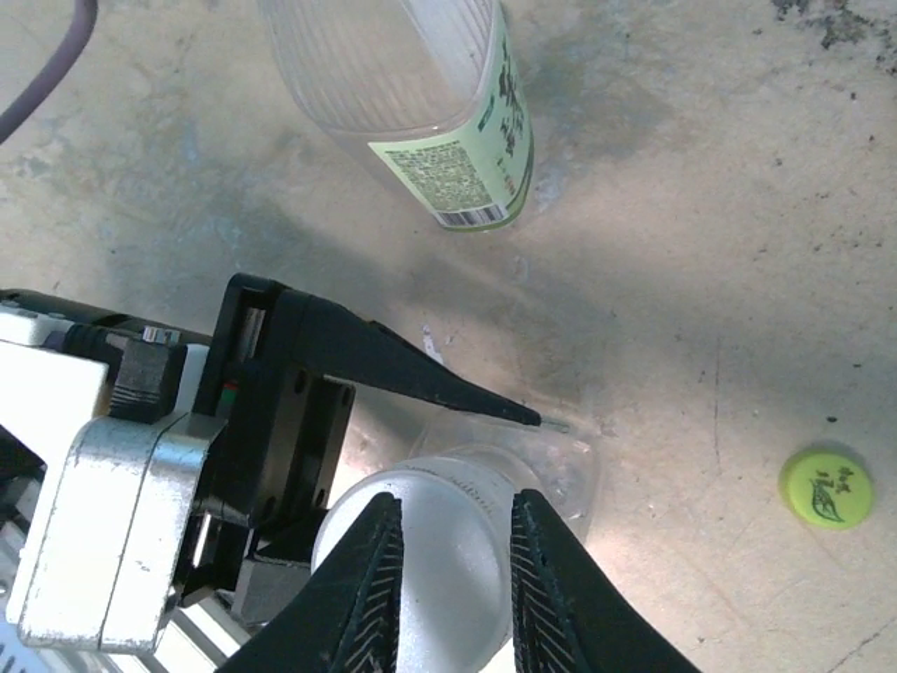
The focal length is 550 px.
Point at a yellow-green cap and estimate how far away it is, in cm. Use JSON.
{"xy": [827, 490], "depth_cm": 21.2}
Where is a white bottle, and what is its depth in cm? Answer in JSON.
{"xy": [409, 83], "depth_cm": 14.6}
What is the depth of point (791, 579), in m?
0.221
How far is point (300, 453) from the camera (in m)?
0.201
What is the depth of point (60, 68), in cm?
37.2
